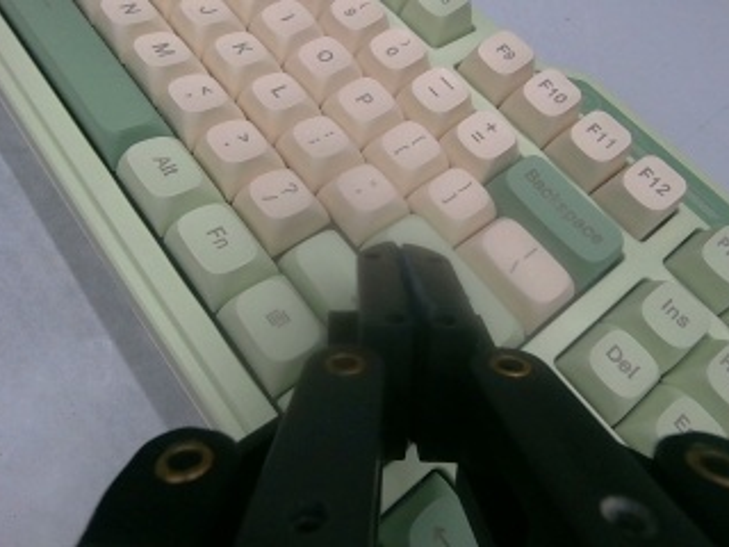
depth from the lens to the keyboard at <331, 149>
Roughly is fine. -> Approximately 5 inches.
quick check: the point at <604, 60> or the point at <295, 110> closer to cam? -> That's the point at <295, 110>.
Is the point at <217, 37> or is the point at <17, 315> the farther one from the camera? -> The point at <217, 37> is the more distant one.
